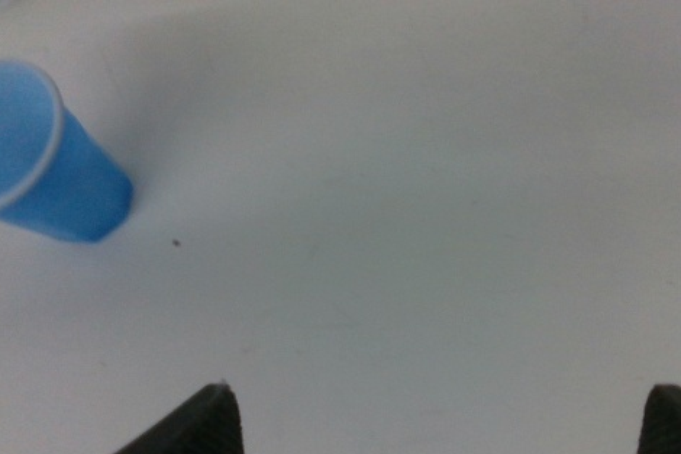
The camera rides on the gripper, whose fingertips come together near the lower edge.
Question: How far sideways must you move the gripper to be aligned with the cup seen at [51, 190], in cm? Digits only. Positive means right.
Answer: -15.9

Question: How far must you still advance to be level with the cup seen at [51, 190], in cm? Digits only.
Answer: 17.5

Question: In the wrist camera, up or down from the end effector centerline, how far is the cup seen at [51, 190], in cm? Digits only. Positive means up.
Answer: 0.3

